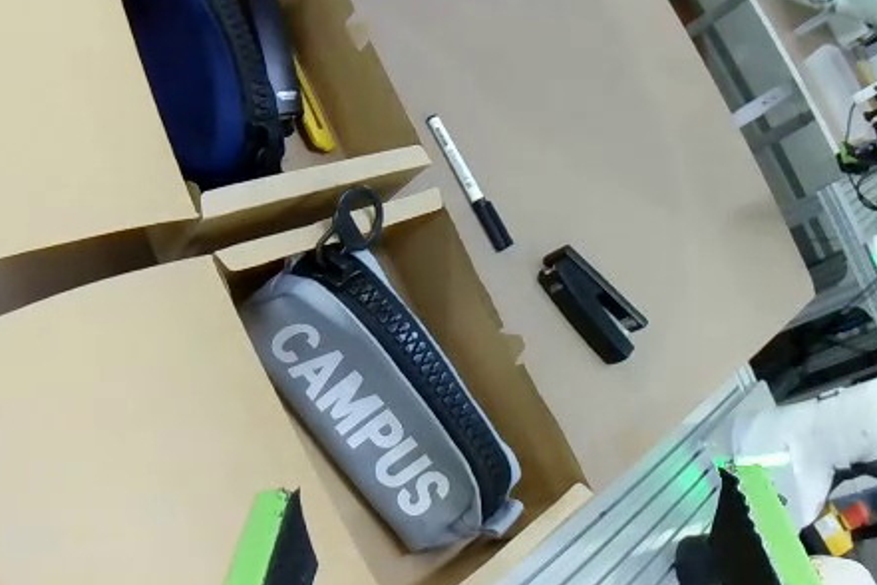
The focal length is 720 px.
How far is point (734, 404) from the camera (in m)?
1.04
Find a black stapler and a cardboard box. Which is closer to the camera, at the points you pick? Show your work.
Black stapler: at (601, 313), depth: about 66.0 cm
Cardboard box: at (4, 134), depth: about 30.5 cm
Comparison: 30.5 < 66.0
Closer: cardboard box
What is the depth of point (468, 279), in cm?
51.1
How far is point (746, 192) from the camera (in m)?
1.01
